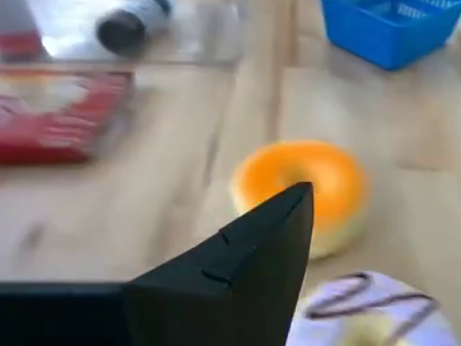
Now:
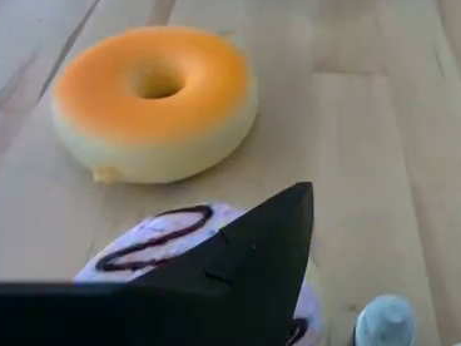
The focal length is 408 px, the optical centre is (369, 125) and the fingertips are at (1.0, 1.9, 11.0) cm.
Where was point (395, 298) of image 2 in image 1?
out of view
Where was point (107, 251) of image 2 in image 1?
[308, 305]
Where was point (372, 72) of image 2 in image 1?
[438, 167]
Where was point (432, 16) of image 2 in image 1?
out of view
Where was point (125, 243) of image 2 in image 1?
[319, 300]
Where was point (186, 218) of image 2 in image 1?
[352, 281]
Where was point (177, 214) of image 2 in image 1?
[344, 279]
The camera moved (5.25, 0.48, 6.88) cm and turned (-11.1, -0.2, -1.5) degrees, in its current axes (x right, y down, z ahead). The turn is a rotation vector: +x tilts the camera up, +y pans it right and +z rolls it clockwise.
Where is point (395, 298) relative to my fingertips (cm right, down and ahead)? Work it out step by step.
Same point in image 1: out of view, so can't triangulate
Depth ≈ 11.4 cm
Right of the camera = (x - centre x) · depth / focal length = (395 - 369) · 11.4 / 408 = 0.7 cm
Down from the camera = (y - centre y) · depth / focal length = (298 - 125) · 11.4 / 408 = 4.8 cm
Offset = (right, down, depth) - fingertips = (0.7, 4.8, 11.4) - (1.0, 1.9, 11.0) = (-0.3, 2.9, 0.4) cm
Between the fingers? no
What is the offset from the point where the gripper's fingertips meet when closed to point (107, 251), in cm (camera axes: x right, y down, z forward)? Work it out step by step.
Same point in image 1: (308, 305)
Lens distortion: small
Without the rotation = (308, 305) rotated by (11.1, 0.2, 1.5) degrees = (310, 215)
Parallax in x = 310 - 107 = 203 px
Pixels from centre = 310 - 369 = -59 px
Depth = (focal length · move right - pixels from centre · move ahead) / parallax = (408 · 5.25 - (-59) · 6.88) / 203 = (2142 - (-405.92)) / 203 = 2547.92 / 203 = 12.6 cm
Right of the camera = (x - centre x) · depth / focal length = (107 - 369) · 12.6 / 408 = -8.1 cm
Down from the camera = (y - centre y) · depth / focal length = (251 - 125) · 12.6 / 408 = 3.9 cm
Offset = (right, down, depth) - fingertips = (-8.1, 3.9, 12.6) - (1.0, 1.9, 11.0) = (-9.1, 2.0, 1.6) cm
Between the fingers? no
